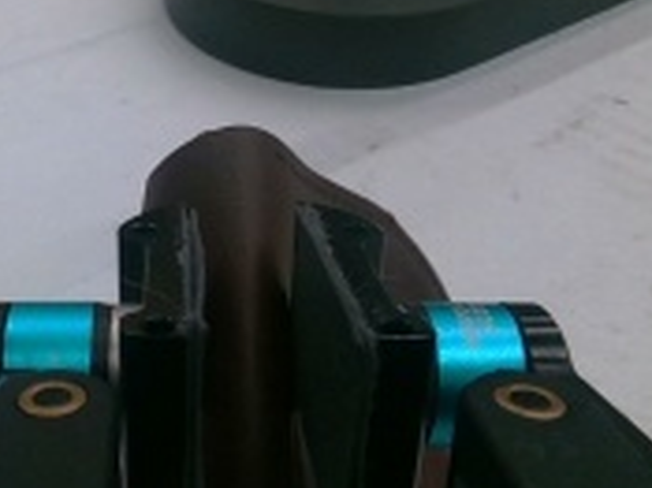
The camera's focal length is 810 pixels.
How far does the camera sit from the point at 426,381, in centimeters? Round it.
9cm
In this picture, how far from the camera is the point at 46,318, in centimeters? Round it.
9cm
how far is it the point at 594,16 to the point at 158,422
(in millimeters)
337mm
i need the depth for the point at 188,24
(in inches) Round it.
13in
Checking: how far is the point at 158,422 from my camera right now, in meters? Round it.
0.08m
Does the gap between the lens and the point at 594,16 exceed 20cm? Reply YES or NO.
YES
